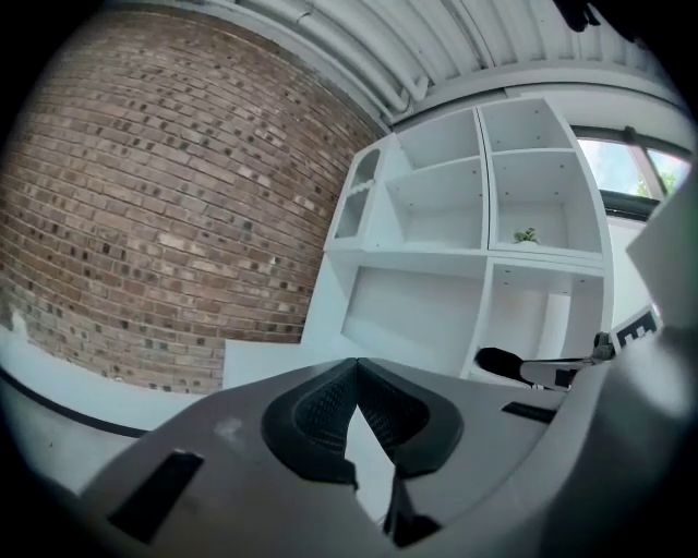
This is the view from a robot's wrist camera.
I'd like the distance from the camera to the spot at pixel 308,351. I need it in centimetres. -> 73.2 centimetres
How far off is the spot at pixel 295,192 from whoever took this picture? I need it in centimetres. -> 78.2 centimetres
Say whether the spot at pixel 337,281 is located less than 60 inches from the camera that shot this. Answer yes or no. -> Yes
